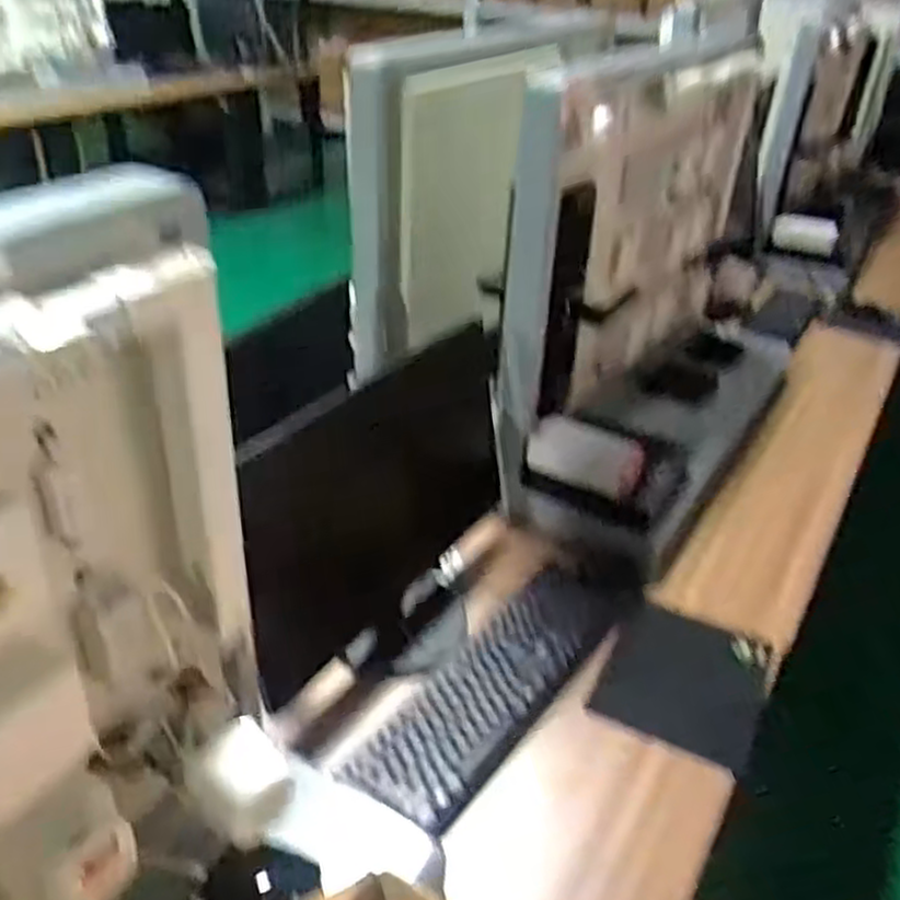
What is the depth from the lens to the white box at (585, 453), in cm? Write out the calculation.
Opposite edges: (528, 437), (640, 475)
Actual size parallel to the image plane ≈ 18.7 cm
Apparent size = sqrt((640 - 528)^2 + (475 - 437)^2) = 118 px
Focal length ≈ 820 px
Distance = focal length * actual size / apparent size = 820 * 18.7 / 118 = 129.9 cm
